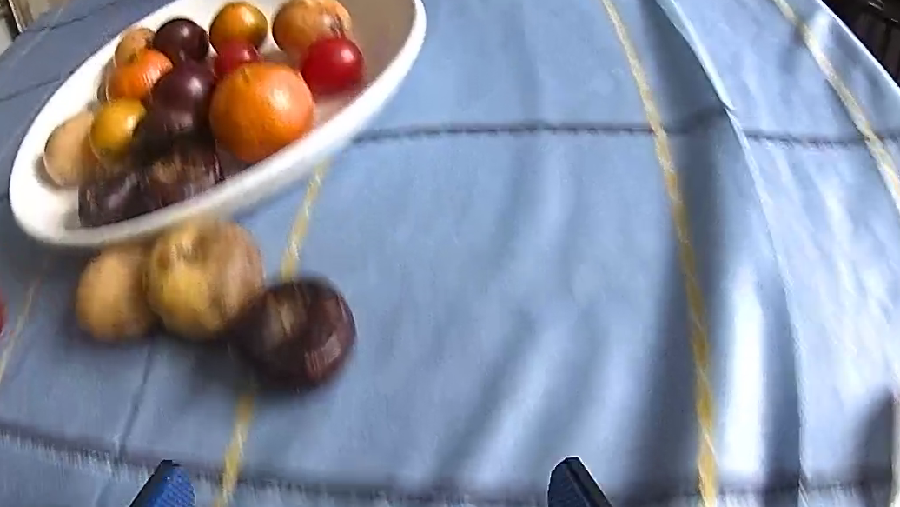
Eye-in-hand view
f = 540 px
1. Looking at the picture, what's the actual width of the dark purple fruit near <294, 333>?
About 3.8 centimeters.
2. Report the depth value at the dark purple fruit near <294, 333>.
About 17.4 centimeters.
